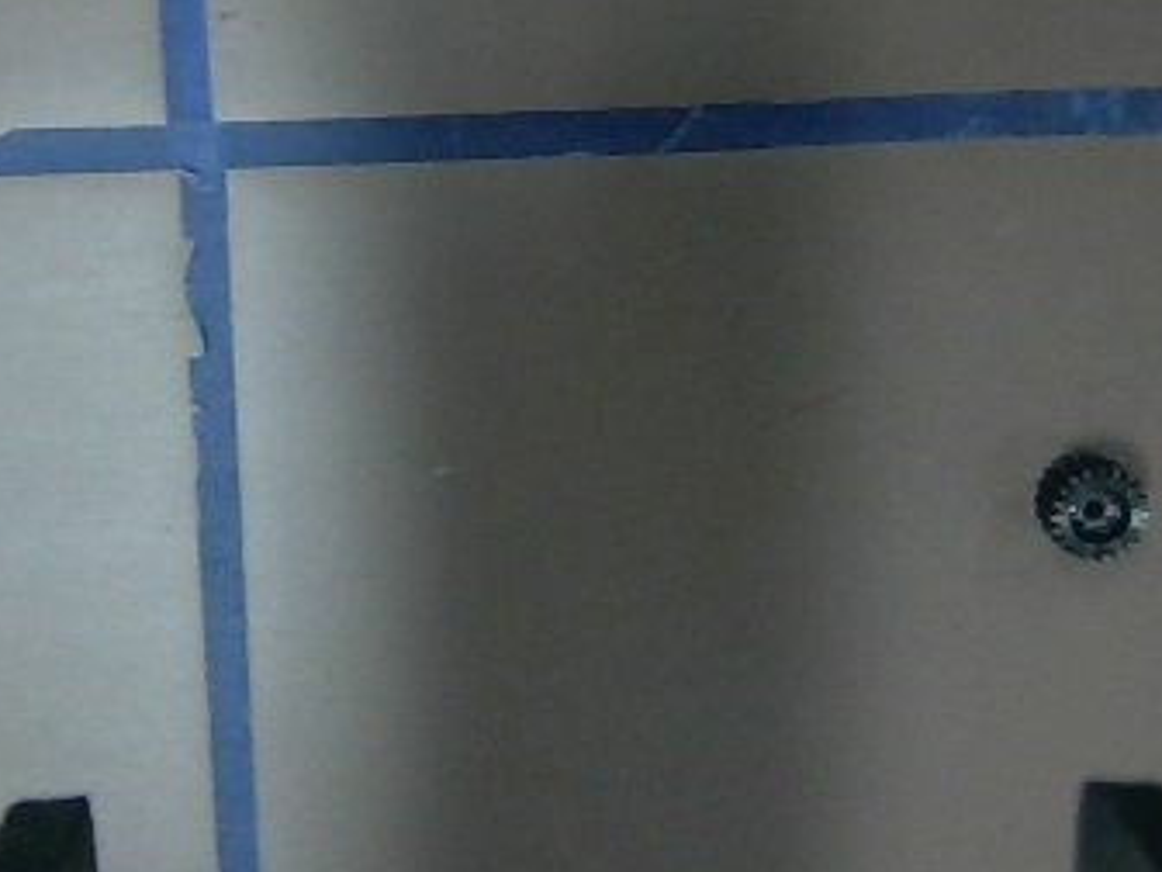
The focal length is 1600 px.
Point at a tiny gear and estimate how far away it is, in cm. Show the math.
Location: (1091, 503)
Opposite edges: (1051, 463), (1132, 544)
Span in the image = √((1132 − 1051)² + (544 − 463)²) = 115 px
Actual span ≈ 2.6 cm
Depth = focal length × actual span / span in the image = 1600 × 2.6 / 115 = 36.2 cm
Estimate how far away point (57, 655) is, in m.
0.372
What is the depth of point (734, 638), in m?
0.367
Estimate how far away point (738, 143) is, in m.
0.344
